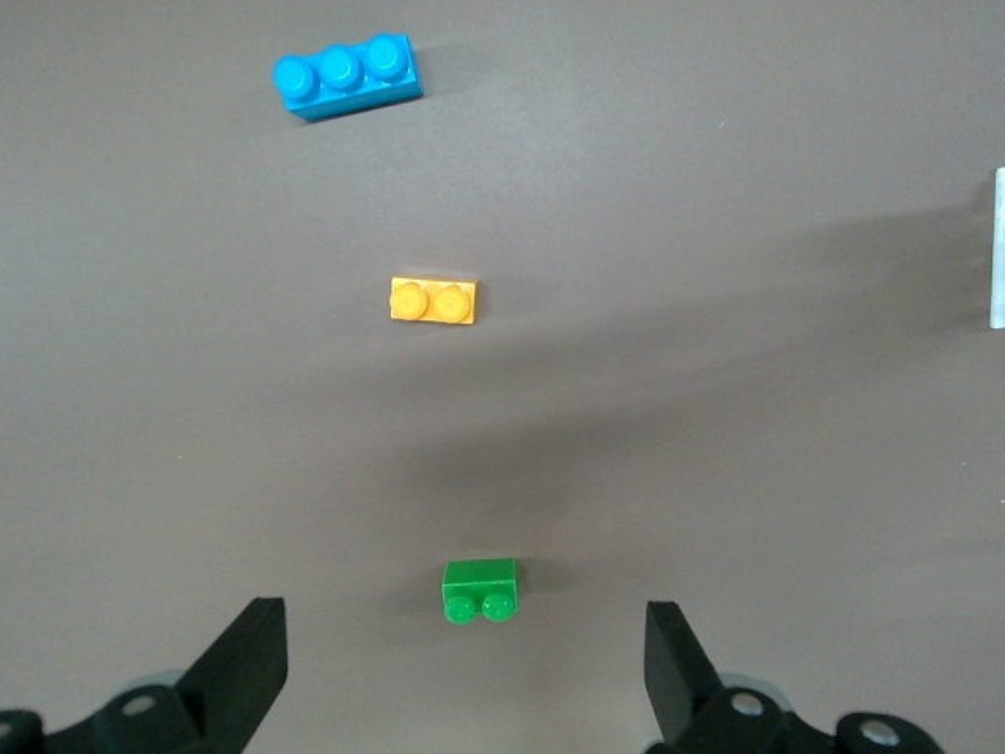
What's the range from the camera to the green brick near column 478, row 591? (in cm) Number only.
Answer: 51.3
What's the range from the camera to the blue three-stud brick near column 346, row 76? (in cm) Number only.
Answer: 40.4
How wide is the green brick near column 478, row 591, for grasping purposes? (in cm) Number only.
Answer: 6.4
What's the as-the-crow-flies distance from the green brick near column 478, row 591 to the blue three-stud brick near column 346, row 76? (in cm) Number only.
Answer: 40.5
